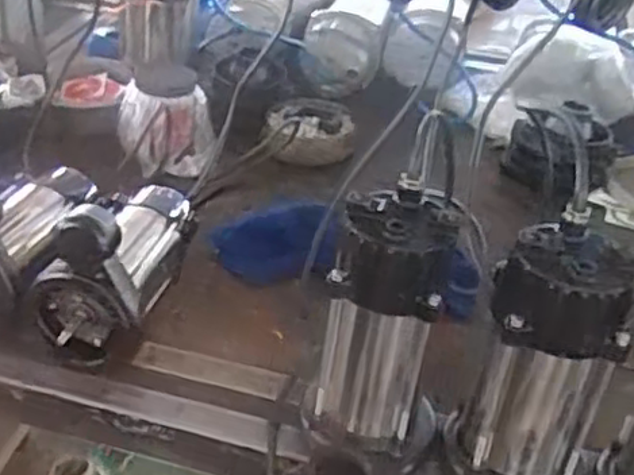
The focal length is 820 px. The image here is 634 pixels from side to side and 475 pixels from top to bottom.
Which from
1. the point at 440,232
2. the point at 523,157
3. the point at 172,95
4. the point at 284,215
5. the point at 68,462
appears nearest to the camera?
the point at 440,232

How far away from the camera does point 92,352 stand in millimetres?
792

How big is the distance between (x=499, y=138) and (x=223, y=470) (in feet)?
2.277

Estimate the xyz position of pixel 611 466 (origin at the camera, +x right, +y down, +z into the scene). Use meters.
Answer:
(0.241, 0.189, 0.702)

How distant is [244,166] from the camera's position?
1.116 m

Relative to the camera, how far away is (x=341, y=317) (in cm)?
71.5

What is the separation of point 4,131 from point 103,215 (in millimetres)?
432

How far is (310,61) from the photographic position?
4.270 ft

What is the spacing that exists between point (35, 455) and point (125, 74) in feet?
2.824

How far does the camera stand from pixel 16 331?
804 millimetres

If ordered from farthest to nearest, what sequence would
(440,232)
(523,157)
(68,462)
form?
(68,462) > (523,157) > (440,232)

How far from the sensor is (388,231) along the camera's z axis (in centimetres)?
62.6

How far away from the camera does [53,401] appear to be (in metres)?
0.755

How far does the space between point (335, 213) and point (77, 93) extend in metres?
0.477

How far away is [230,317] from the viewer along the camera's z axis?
87.2 centimetres

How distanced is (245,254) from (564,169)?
51.6cm

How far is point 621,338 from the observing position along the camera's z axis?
1.982 ft

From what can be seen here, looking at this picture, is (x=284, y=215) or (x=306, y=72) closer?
(x=284, y=215)

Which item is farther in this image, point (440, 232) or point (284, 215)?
point (284, 215)

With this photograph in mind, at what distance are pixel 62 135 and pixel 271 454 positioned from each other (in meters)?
0.664

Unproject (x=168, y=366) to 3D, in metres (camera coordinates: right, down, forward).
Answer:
(-0.149, 0.129, 0.805)

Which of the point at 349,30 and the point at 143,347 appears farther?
the point at 349,30

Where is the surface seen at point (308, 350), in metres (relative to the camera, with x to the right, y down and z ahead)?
(-0.009, 0.113, 0.823)
